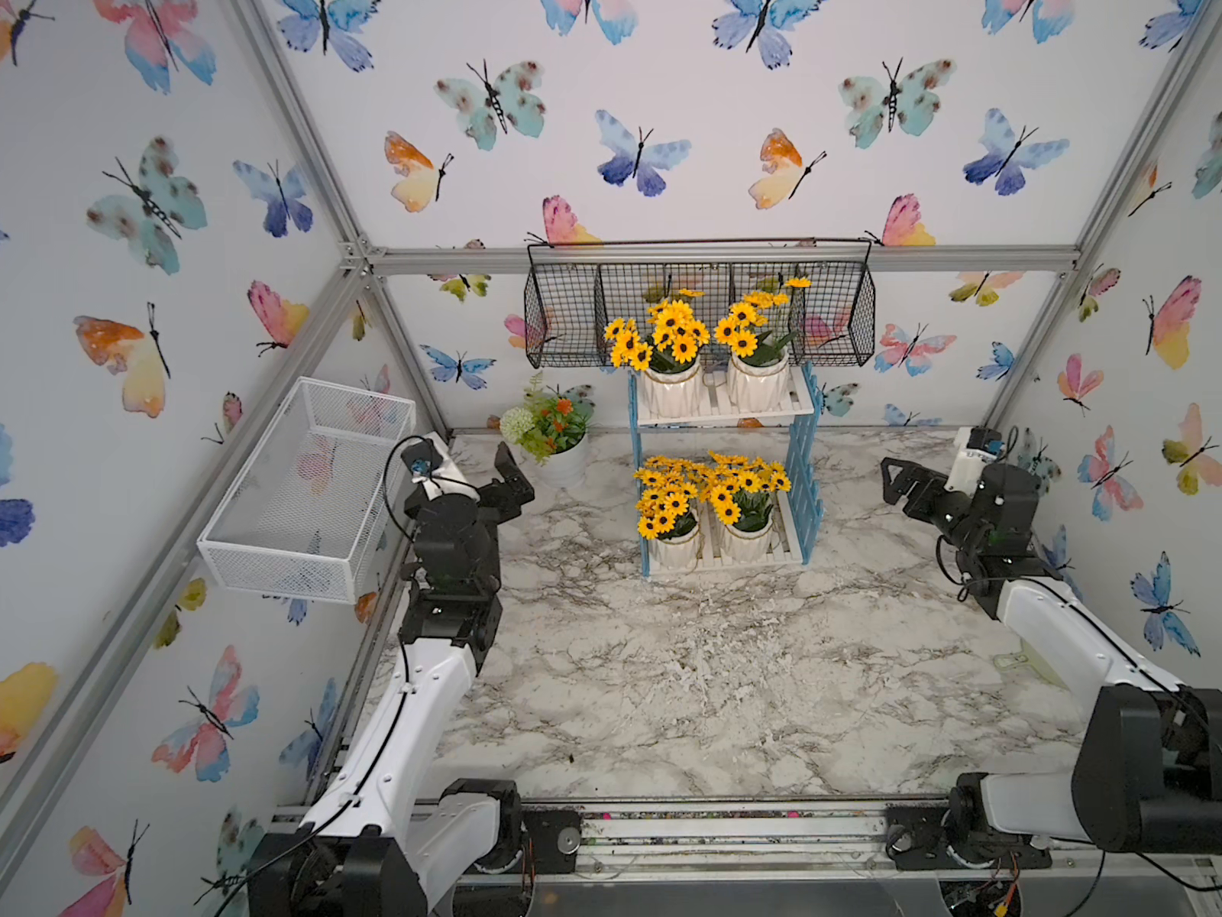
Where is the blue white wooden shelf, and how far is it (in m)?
(777, 438), 1.223 m
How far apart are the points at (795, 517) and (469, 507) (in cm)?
64.3
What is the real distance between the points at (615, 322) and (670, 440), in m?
0.487
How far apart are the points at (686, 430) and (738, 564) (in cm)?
37.6
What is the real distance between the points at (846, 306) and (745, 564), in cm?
48.0
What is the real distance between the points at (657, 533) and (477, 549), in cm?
31.3
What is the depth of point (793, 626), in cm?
95.4
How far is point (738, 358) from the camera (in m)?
0.833
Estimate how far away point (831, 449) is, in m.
1.204
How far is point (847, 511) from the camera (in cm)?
110.3
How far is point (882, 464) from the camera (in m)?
0.831
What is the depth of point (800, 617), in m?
0.964
